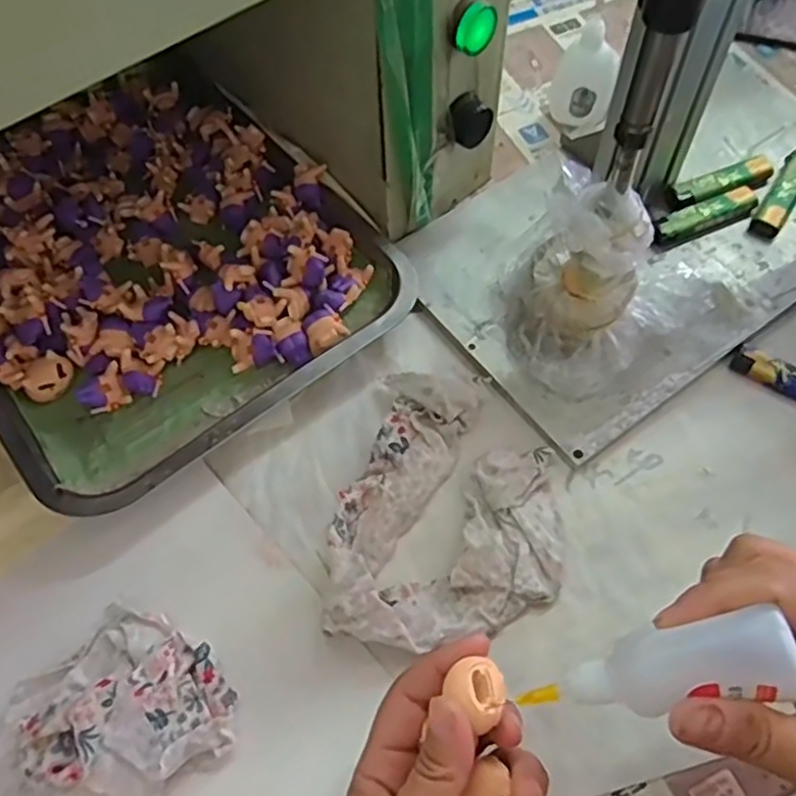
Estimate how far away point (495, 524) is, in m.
0.371
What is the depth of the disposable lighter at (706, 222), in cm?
49.0
